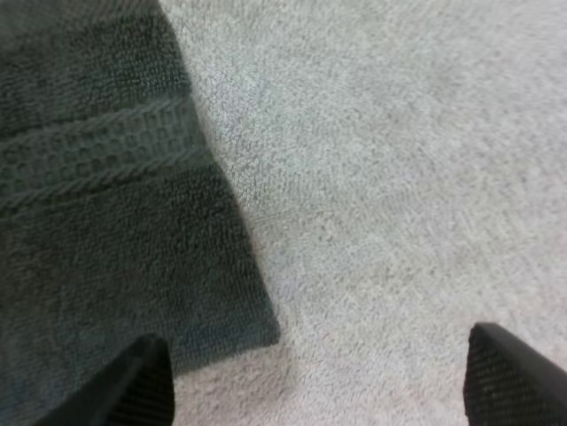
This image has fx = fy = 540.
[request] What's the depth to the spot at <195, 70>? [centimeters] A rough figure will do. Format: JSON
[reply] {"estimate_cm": 21}
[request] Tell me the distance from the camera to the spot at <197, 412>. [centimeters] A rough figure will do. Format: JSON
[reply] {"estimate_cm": 24}
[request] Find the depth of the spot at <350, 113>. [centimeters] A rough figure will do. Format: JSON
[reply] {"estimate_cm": 22}
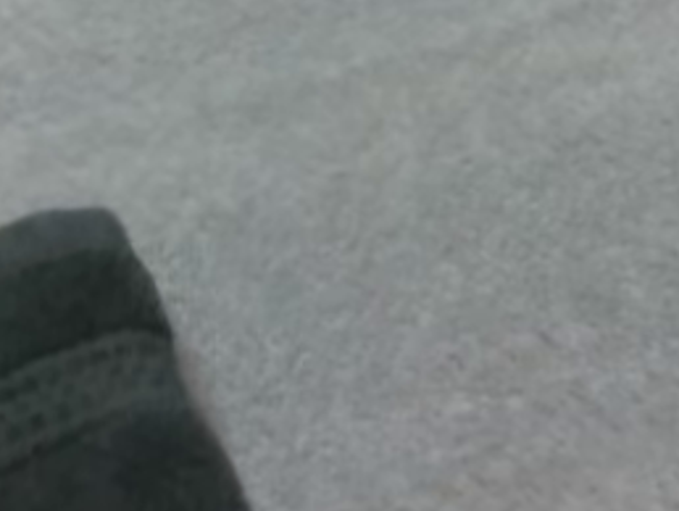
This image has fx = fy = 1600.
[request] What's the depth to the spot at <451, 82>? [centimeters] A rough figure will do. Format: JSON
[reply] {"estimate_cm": 47}
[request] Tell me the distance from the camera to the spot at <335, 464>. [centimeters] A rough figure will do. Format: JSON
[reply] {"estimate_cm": 39}
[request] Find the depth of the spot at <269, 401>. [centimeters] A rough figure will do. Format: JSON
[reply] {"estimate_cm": 40}
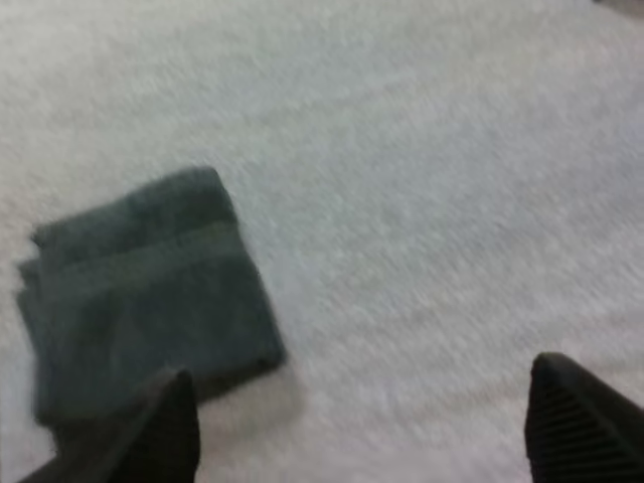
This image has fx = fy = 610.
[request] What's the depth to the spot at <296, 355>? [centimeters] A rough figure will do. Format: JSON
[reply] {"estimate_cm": 39}
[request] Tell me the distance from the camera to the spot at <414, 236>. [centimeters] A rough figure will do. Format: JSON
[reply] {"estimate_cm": 42}
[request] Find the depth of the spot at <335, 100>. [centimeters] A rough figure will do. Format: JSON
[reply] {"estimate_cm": 47}
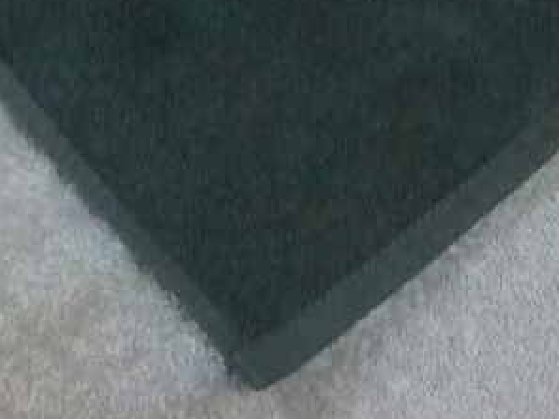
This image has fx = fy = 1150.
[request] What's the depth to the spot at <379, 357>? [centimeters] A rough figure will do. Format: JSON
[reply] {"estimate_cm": 38}
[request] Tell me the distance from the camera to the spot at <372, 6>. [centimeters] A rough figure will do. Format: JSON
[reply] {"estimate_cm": 39}
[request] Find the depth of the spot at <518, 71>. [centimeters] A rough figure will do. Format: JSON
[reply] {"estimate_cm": 39}
